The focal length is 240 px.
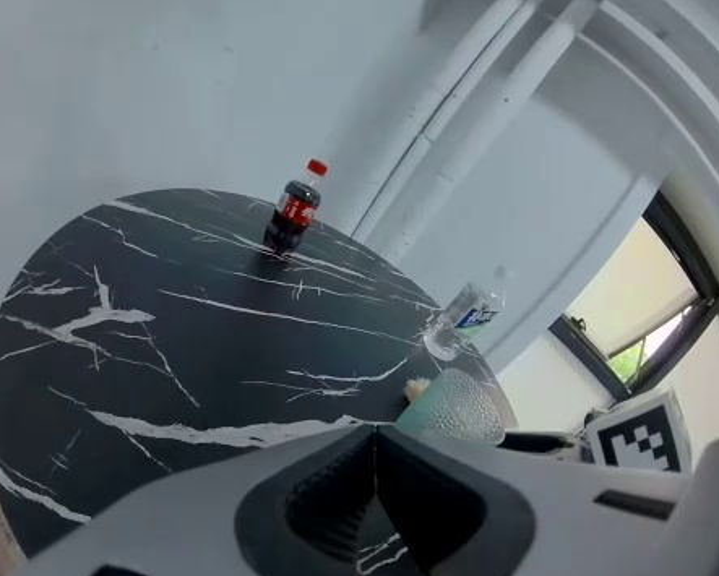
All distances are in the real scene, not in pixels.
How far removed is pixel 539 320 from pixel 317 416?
977 millimetres

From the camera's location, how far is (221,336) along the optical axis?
8.54 inches

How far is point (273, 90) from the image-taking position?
0.540 m

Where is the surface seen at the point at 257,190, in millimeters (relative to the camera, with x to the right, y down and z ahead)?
(-331, -320, 743)

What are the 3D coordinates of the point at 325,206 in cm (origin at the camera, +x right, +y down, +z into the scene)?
(-12.8, -30.7, 90.0)

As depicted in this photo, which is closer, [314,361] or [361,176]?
[314,361]

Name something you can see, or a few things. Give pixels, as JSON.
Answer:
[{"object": "cup", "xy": [455, 404]}]

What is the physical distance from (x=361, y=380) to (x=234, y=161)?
664mm

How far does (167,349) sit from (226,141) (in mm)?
593

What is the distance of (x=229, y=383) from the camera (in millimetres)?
185

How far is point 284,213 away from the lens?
366 millimetres

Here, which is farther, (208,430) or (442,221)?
(442,221)

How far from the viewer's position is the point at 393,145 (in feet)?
2.313

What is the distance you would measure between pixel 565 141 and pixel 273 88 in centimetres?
96.7

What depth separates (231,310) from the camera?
0.251m

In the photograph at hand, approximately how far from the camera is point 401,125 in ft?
2.242

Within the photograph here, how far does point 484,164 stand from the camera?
75.6 centimetres
